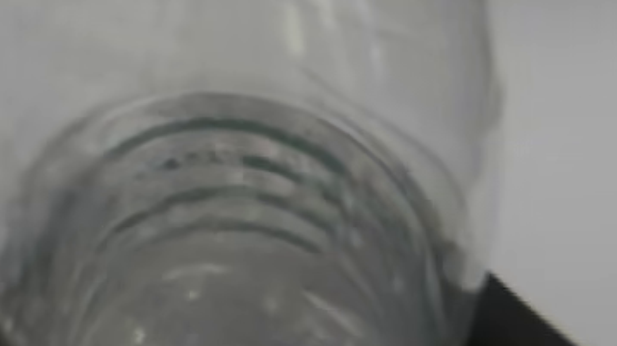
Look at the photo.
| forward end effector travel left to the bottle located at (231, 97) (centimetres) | 12.1 |
